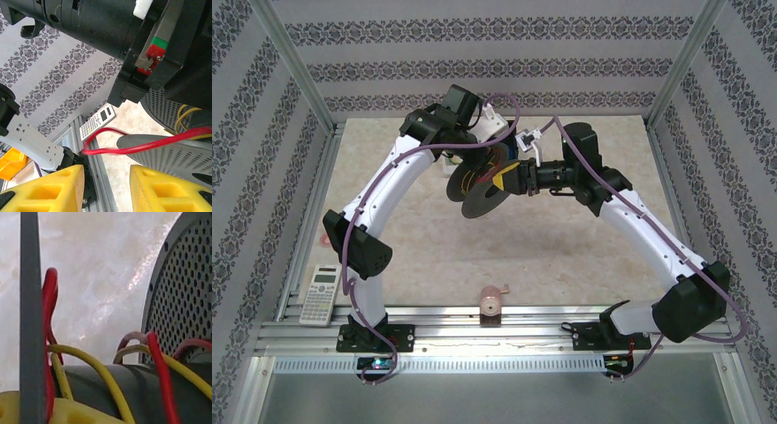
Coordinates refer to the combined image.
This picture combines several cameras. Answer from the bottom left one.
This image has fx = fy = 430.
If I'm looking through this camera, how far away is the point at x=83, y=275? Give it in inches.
The camera is 14.6 in from the point at x=83, y=275.
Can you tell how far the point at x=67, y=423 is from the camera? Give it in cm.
It's about 8.1 cm away.
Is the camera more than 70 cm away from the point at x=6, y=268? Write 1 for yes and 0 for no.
0
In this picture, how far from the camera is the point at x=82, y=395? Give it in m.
I'd estimate 0.128 m.
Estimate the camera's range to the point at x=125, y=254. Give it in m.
About 0.377 m from the camera.
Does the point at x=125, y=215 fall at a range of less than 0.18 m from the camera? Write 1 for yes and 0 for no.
0
